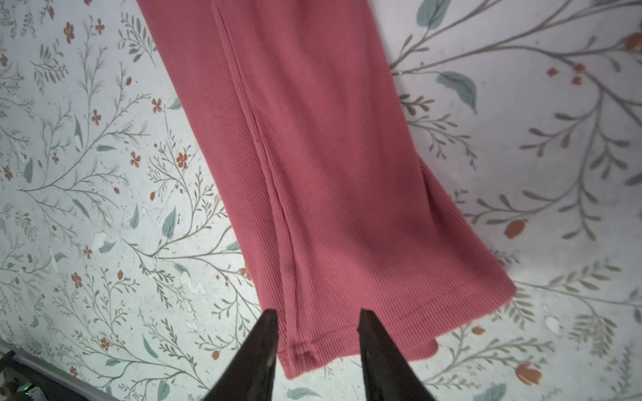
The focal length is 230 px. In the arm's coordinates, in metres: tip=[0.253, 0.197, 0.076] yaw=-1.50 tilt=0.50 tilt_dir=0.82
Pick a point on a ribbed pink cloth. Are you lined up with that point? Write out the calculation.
Ribbed pink cloth: at (353, 231)
Where the gripper would land: (345, 271)
Error right in the picture ~ 0.006 m
Error up in the picture ~ 0.026 m
Picture right, in the arm's axes = (cos(yaw), sin(yaw)) = (cos(-1.50), sin(-1.50)) = (0.071, -0.997)
Picture up, in the arm's axes = (-sin(yaw), cos(yaw)) = (0.997, 0.071)
Move = error right * picture right + error up * picture up = 0.006 * (0.071, -0.997) + 0.026 * (0.997, 0.071) = (0.026, -0.004) m
Goal = tip + move = (0.253, 0.197) + (0.026, -0.004) = (0.279, 0.193) m
Distance to move = sqrt(0.026**2 + (-0.004)**2) = 0.026 m
Lined up (within 0.02 m)? 0.026 >= 0.02, so no
